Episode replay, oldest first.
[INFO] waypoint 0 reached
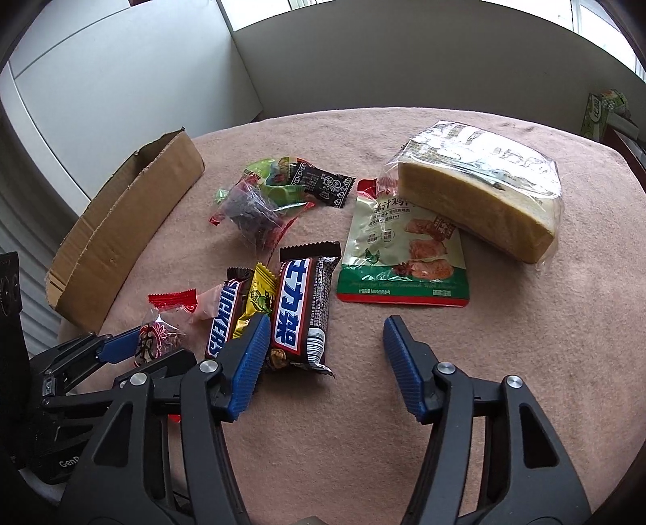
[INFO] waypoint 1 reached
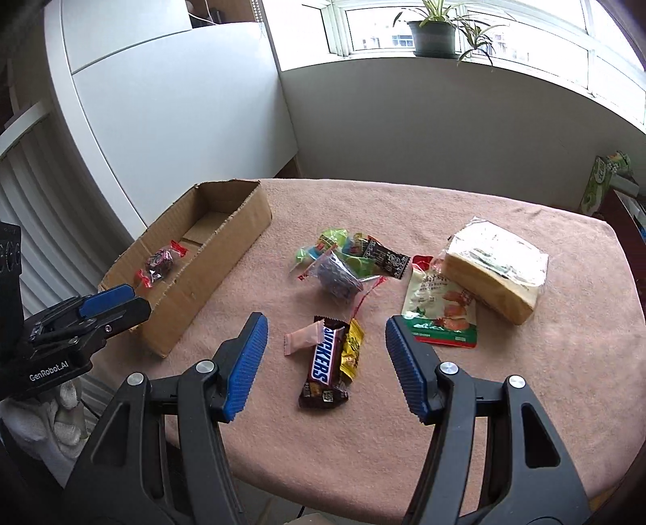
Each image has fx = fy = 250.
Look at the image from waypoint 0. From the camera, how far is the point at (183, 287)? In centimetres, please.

It's about 17.4 cm away.

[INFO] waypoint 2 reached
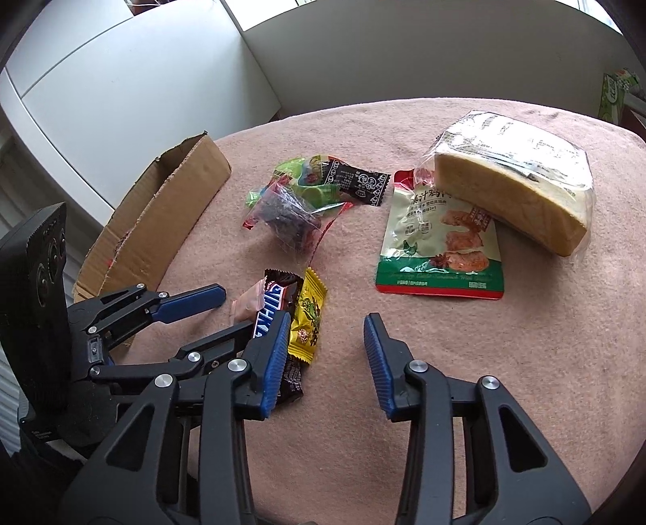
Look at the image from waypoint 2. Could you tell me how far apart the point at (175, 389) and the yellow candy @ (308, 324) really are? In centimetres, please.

Just about 8.0 cm.

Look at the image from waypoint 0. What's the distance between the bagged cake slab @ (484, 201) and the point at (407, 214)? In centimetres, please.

Straight line: 5.0 cm.

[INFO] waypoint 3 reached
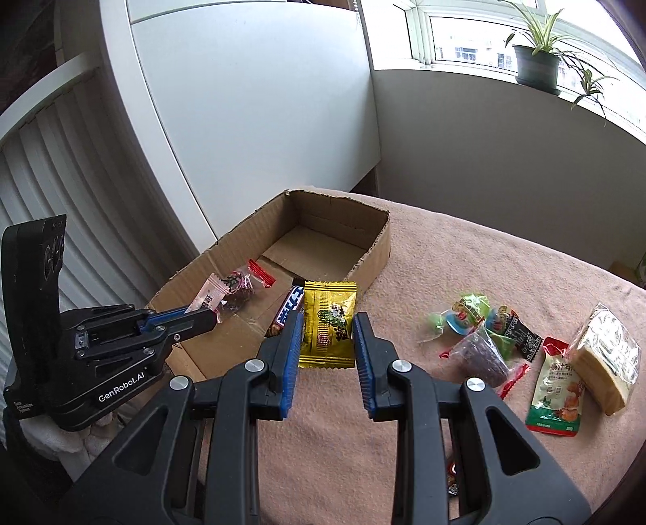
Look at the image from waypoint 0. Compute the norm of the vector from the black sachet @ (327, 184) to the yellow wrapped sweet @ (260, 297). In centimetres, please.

Around 10.3 cm.

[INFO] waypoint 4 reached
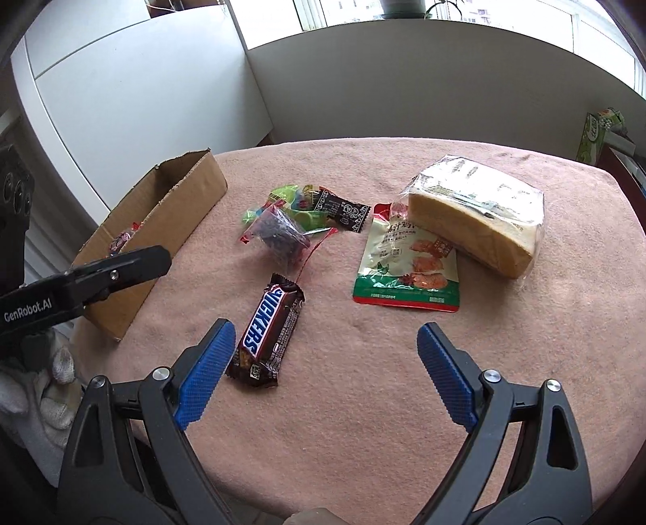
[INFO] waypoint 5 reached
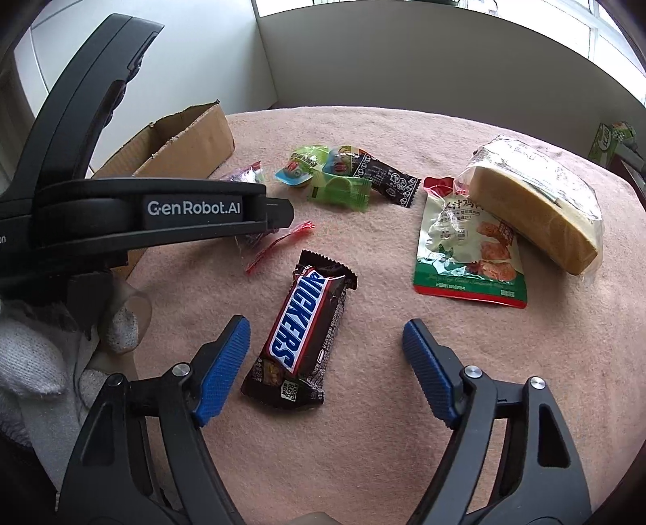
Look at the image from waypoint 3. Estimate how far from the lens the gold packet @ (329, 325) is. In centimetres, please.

The gold packet @ (329, 325) sits about 11.6 cm away.

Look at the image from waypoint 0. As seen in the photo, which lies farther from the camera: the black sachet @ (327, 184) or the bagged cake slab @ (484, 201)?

The more distant is the black sachet.

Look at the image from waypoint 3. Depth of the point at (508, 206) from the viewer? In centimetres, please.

Estimated at 60.2 cm.

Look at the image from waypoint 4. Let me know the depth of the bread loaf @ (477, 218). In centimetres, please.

14.2 cm from the camera.

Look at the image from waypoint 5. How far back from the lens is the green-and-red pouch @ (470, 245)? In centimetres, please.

Around 13.1 cm.

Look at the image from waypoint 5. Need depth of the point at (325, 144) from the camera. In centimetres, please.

23.3 cm or so.

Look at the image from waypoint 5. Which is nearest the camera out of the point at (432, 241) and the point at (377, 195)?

The point at (432, 241), by the look of it.

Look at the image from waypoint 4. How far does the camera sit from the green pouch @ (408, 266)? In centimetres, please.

Roughly 17.1 cm.

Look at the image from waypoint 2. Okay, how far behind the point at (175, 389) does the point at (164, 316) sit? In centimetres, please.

The point at (164, 316) sits 8.3 cm further back.

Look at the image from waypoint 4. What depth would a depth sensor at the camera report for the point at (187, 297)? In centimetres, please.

Maybe 20.9 cm.

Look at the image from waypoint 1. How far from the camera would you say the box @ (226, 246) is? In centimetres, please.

Close to 28.3 cm.

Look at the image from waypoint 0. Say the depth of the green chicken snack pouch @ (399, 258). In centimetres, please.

The green chicken snack pouch @ (399, 258) sits about 13.9 cm away.

